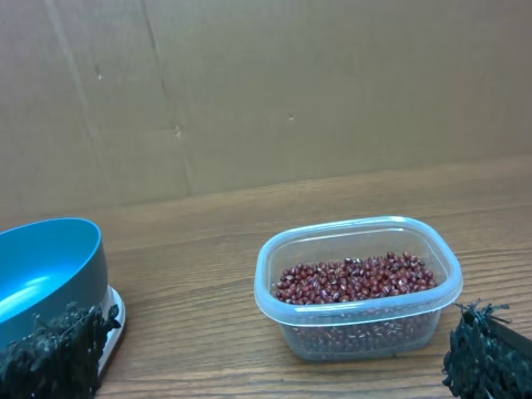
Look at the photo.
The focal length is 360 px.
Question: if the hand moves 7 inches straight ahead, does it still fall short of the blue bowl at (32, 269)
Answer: Yes

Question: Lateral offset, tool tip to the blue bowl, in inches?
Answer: 10.3 inches to the left

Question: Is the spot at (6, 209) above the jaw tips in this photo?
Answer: Yes

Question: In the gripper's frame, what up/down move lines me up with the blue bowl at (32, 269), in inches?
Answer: 6.0 inches down

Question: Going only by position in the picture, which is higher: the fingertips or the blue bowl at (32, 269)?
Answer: The blue bowl at (32, 269)

